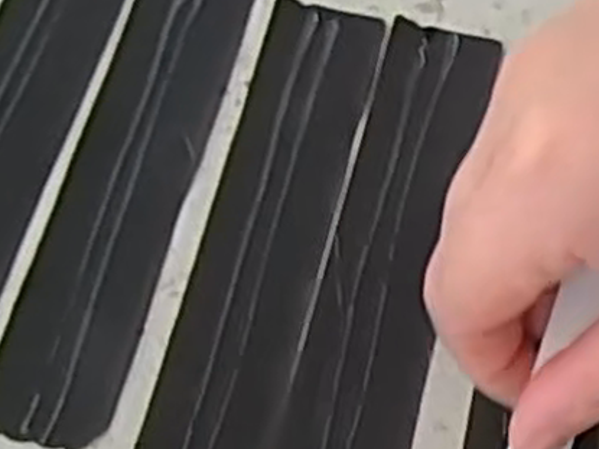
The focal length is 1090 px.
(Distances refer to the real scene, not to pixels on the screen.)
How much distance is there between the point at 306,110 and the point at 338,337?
66 mm

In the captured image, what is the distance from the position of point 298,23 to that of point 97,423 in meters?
0.123

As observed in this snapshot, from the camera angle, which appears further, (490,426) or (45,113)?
(45,113)

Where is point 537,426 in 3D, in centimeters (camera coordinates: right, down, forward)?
(5.2, 4.4, 23.1)

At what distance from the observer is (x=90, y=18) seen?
31.8 cm

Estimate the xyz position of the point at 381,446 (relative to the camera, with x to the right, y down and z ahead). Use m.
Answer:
(0.020, 0.054, 0.260)

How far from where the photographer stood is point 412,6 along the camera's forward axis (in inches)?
12.32

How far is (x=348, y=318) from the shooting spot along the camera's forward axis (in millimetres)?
273

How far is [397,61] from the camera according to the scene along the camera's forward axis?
1.002 ft

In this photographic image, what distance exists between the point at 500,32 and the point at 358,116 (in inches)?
1.87

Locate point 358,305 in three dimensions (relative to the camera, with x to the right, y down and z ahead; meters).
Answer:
(0.015, 0.020, 0.275)

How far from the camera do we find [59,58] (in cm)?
31.2

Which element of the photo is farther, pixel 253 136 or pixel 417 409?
pixel 253 136

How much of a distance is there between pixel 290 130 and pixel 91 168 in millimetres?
53

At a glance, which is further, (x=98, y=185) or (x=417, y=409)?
(x=98, y=185)

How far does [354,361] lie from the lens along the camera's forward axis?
0.268 meters

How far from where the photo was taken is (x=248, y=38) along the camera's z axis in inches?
12.26

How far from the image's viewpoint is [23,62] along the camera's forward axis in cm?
31.1

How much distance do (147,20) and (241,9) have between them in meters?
0.026

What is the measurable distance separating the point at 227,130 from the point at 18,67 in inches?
2.34

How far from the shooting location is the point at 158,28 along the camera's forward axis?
1.032 feet
